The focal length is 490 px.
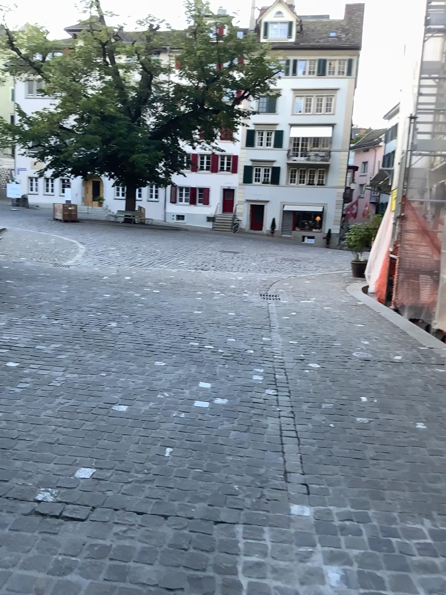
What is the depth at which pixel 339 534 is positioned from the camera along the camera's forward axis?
2146 mm

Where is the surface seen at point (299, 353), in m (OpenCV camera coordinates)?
(0.78, 0.62, 4.95)

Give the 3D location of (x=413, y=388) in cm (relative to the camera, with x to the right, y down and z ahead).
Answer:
(158, 80, 406)

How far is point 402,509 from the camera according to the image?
235 centimetres

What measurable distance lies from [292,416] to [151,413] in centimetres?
98

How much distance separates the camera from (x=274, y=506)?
91.7 inches

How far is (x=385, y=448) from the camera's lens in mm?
2971

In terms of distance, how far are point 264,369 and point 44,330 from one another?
7.47 feet

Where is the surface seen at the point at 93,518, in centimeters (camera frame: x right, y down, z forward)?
(-55, 97, 211)

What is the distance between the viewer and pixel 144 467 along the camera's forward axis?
8.44 feet

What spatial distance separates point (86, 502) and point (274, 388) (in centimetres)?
202

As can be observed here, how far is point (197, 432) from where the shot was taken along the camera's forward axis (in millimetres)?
3055

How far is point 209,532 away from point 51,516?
68cm

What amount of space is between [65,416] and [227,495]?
127 centimetres

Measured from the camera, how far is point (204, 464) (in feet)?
8.72

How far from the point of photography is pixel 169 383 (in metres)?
3.87

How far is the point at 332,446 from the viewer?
2986mm
